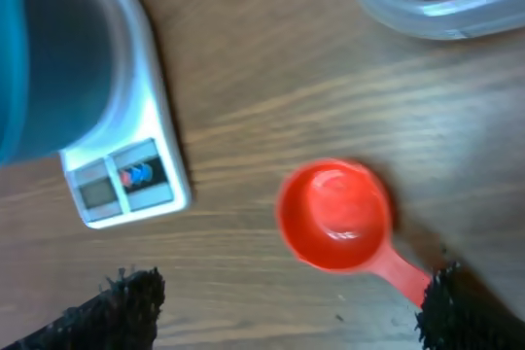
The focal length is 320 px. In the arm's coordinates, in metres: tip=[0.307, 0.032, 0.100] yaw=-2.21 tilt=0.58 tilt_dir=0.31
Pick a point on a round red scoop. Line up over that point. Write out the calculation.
Round red scoop: at (334, 219)
Going straight down, the gripper lands at: (373, 222)
Gap right in the picture: about -0.025 m
Gap up in the picture: about -0.002 m
Picture right, in the arm's axes = (cos(yaw), sin(yaw)) = (cos(-2.21), sin(-2.21)) = (-0.597, -0.803)
Picture up, in the arm's axes = (-sin(yaw), cos(yaw)) = (0.803, -0.597)
Move = gap right * picture right + gap up * picture up = -0.025 * (-0.597, -0.803) + (-0.002) * (0.803, -0.597) = (0.013, 0.021) m
Goal = tip + move = (0.307, 0.032) + (0.013, 0.021) = (0.320, 0.053) m
Length of the move = sqrt(0.013^2 + 0.021^2) = 0.025 m
Lined up to begin with (within 0.02 m)? 0.025 >= 0.02, so no
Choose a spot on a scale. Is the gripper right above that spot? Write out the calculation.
Scale: at (125, 175)
Going straight down, the gripper lands at: (373, 222)
Gap right in the picture: about -0.222 m
Gap up in the picture: about 0.012 m
Picture right, in the arm's axes = (cos(yaw), sin(yaw)) = (cos(-2.21), sin(-2.21)) = (-0.597, -0.803)
Picture up, in the arm's axes = (-sin(yaw), cos(yaw)) = (0.803, -0.597)
Move = gap right * picture right + gap up * picture up = -0.222 * (-0.597, -0.803) + 0.012 * (0.803, -0.597) = (0.142, 0.171) m
Goal = tip + move = (0.307, 0.032) + (0.142, 0.171) = (0.449, 0.203) m
Length of the move = sqrt(0.142^2 + 0.171^2) = 0.222 m
Lined up (within 0.02 m)? 0.222 >= 0.02, so no
